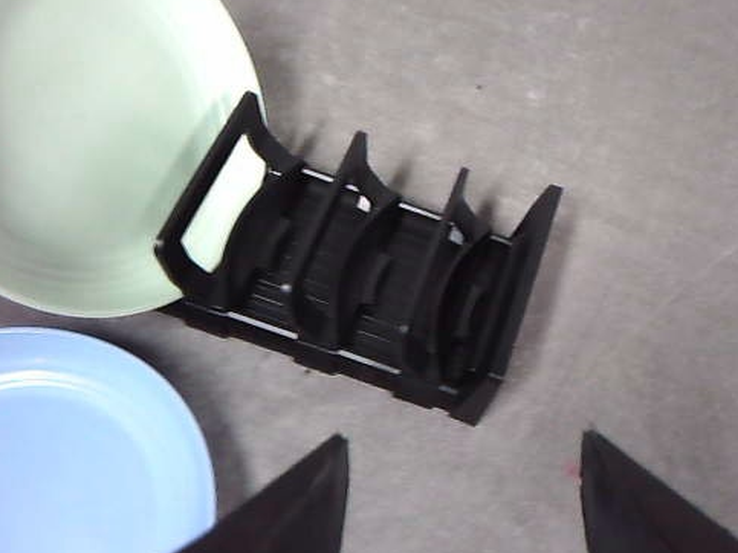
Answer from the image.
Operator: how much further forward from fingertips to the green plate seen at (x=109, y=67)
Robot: Approximately 277 mm.
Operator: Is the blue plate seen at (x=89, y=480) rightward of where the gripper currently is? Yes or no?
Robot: No.
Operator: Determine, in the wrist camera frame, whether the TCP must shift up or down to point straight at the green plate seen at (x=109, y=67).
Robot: The answer is up.
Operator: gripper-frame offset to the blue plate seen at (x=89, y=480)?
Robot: Shift 183 mm left, 136 mm down and 178 mm forward.
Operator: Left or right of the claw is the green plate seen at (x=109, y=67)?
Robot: Left, as far as I can tell.
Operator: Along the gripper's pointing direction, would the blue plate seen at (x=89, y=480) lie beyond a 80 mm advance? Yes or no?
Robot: Yes.
